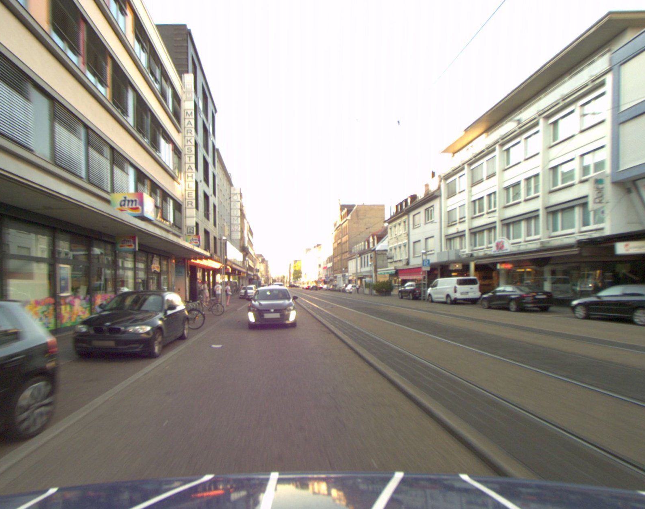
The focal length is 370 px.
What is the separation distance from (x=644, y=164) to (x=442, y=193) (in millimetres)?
20202

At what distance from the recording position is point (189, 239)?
25414 mm

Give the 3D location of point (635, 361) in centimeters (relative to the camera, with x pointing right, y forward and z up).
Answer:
(578, 763, -207)

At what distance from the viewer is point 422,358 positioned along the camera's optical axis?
25.1ft

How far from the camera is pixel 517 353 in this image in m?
8.28

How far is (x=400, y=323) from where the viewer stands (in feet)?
45.0

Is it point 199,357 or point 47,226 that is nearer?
point 199,357

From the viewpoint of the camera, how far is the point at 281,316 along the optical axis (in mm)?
12067

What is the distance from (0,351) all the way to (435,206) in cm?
4035

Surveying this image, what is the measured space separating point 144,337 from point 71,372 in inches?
59.1

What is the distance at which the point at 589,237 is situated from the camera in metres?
22.2

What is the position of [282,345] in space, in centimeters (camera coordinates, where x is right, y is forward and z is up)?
(-114, 957, -244)

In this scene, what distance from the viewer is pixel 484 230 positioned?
3409cm

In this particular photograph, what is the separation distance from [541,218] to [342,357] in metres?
21.9

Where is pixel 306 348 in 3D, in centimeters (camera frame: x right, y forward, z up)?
(-47, 930, -242)

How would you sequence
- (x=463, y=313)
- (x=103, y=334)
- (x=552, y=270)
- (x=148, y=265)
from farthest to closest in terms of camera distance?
(x=552, y=270) → (x=463, y=313) → (x=148, y=265) → (x=103, y=334)

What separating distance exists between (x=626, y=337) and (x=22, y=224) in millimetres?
16979

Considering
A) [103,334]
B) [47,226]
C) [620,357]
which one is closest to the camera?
[103,334]

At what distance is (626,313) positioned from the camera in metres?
14.7

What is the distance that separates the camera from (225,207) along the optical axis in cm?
4686

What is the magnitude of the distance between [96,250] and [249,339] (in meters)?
6.76

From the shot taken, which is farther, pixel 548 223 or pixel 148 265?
pixel 548 223
